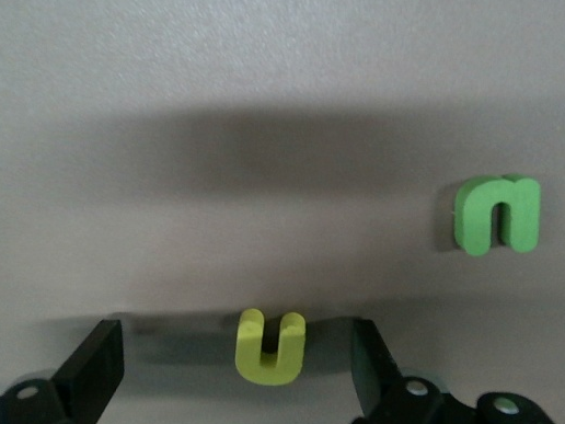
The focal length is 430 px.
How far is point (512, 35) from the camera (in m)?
0.13
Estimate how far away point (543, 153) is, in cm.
13.3
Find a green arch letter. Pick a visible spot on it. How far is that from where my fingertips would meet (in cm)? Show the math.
Where the fingertips would meet: pixel (237, 331), depth ≈ 16.4 cm
Green arch letter: pixel (517, 193), depth ≈ 13.0 cm
Ahead = object depth - fingertip depth = 13.0 - 16.4 = -3.4 cm
Right of the fingertips ≈ 8.9 cm
Down from the fingertips ≈ -5.5 cm
Total distance = sqrt(ahead^2 + right^2 + down^2) = sqrt((-3.4)^2 + 8.9^2 + (-5.5)^2) = 11.0 cm
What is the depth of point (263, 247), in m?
0.14
